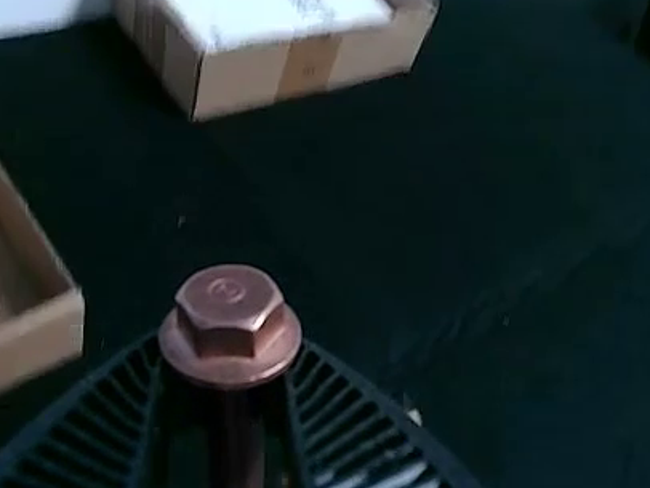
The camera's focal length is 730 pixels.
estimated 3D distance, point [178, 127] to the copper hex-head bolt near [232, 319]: 31.8 centimetres
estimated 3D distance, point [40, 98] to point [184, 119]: 7.9 centimetres
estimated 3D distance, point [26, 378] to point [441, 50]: 37.6 centimetres
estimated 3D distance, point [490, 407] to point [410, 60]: 25.5 centimetres
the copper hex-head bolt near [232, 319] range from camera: 10.2 centimetres
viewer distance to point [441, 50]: 53.6 centimetres
